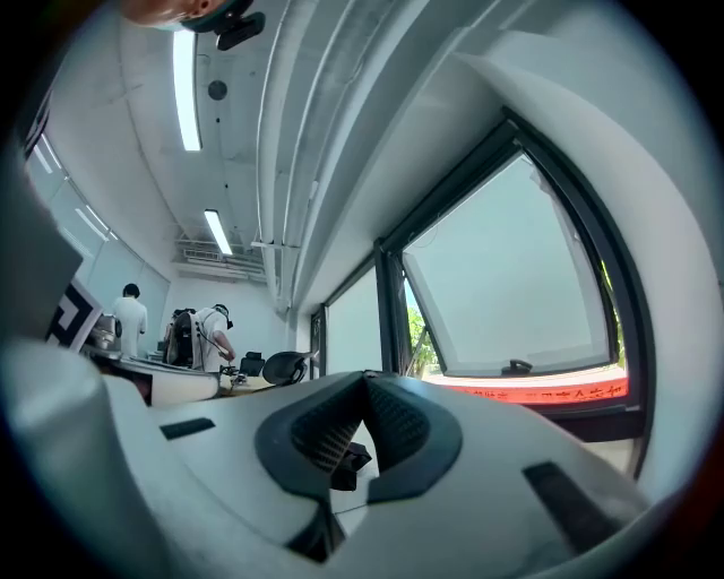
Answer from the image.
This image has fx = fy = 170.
Measured from the camera, the farther of the point at (286, 331) and the point at (432, 262) is the point at (286, 331).
The point at (398, 128) has a depth from the camera of 452 millimetres.
In this photo, of the point at (318, 193) and the point at (483, 284), the one closer to the camera is the point at (483, 284).
The point at (316, 304) is at a depth of 2536 millimetres.
The segment joining the point at (427, 206) and the point at (316, 304) has a length of 2195 millimetres.
